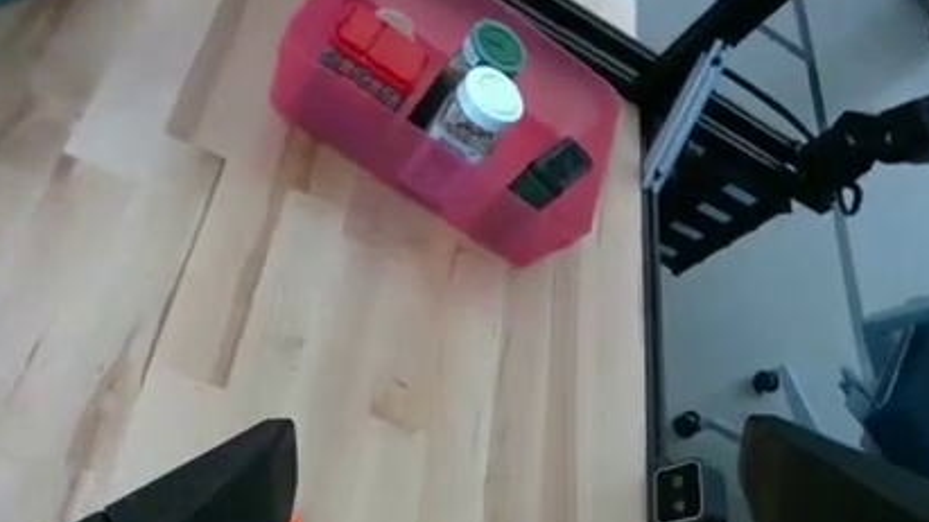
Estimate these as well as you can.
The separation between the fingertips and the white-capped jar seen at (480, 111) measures 0.394 meters.
